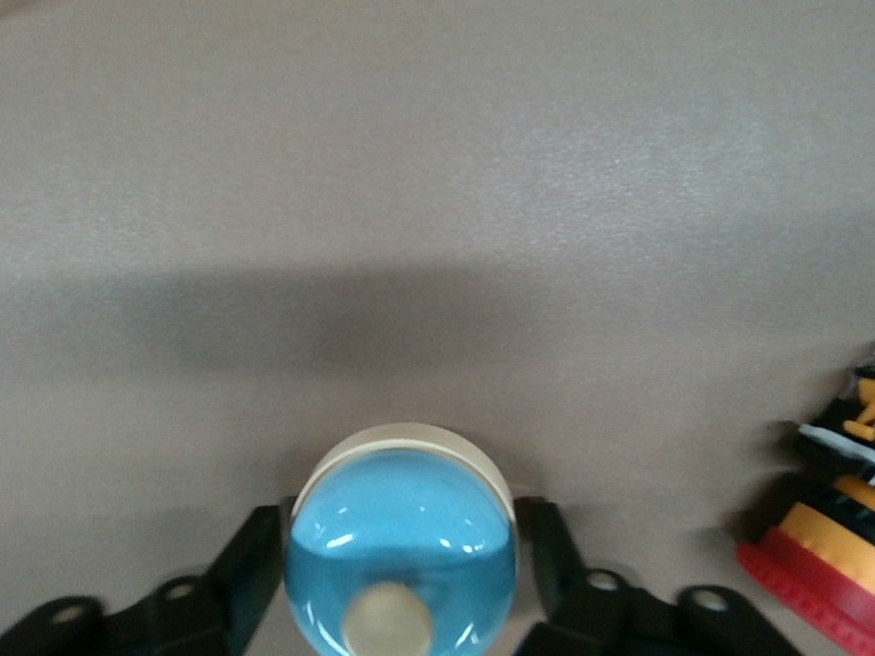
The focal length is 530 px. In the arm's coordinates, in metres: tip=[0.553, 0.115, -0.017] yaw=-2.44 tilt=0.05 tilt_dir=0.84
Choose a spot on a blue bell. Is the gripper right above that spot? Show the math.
Blue bell: pixel (401, 540)
Going straight down, the gripper lands at: (405, 522)
Gap right in the image ≈ 0.004 m
Gap up in the image ≈ 0.019 m, after correcting for the viewing angle (in raw pixels, the point is below the landing spot)
Image right, in the arm's axes = (cos(yaw), sin(yaw)) = (cos(-2.44), sin(-2.44)) = (-0.764, -0.645)
Image up, in the arm's axes = (-sin(yaw), cos(yaw)) = (0.645, -0.764)
Move = gap right · image right + gap up · image up = 0.004 · (-0.764, -0.645) + 0.019 · (0.645, -0.764) = (0.009, -0.017) m
New position = tip + move = (0.553, 0.115) + (0.009, -0.017) = (0.562, 0.098) m
Distance to move = √(0.009² + (-0.017)²) = 0.019 m
Lined up (within 0.02 m)? 0.019 < 0.02, so yes
